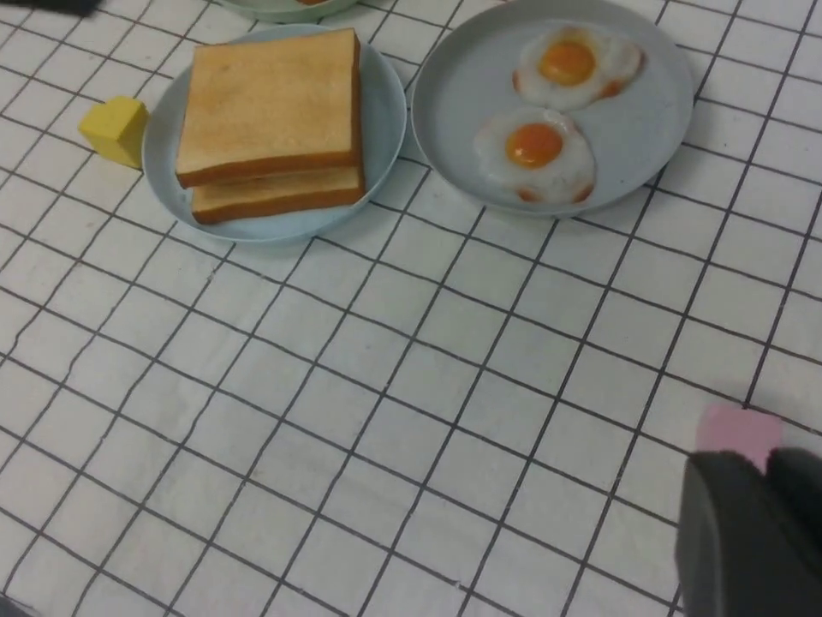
Input: Should a gripper that must stay clear of the egg seen at (x=580, y=62) avoid moving right from the toast seen at (x=272, y=118), as seen by the camera?
Output: yes
Input: If this shot were printed on clear film and looked at from the back, would the egg seen at (x=580, y=62) appear on the right or left of the toast seen at (x=272, y=118)?
Output: left
